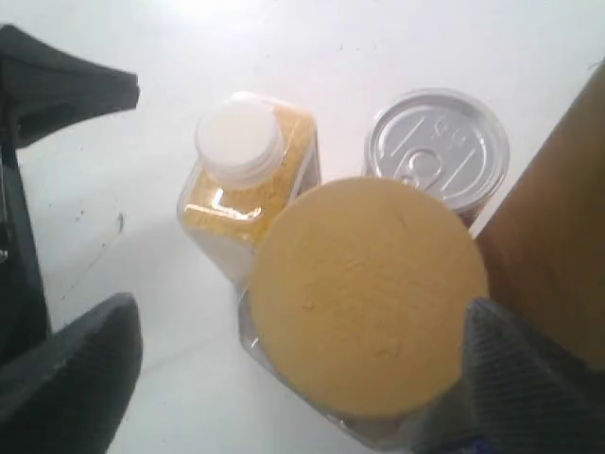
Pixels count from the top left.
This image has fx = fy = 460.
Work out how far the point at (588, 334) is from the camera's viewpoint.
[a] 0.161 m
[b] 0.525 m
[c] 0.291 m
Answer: [a]
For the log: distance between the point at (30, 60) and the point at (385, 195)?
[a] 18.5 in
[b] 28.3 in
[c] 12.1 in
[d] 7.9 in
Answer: [d]
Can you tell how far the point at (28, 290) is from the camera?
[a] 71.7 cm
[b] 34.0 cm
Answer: [b]
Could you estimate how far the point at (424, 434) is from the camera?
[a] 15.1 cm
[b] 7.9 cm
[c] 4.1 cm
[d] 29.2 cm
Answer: [d]
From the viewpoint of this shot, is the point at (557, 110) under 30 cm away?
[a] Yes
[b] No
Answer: [b]
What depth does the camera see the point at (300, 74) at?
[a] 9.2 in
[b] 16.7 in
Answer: [b]
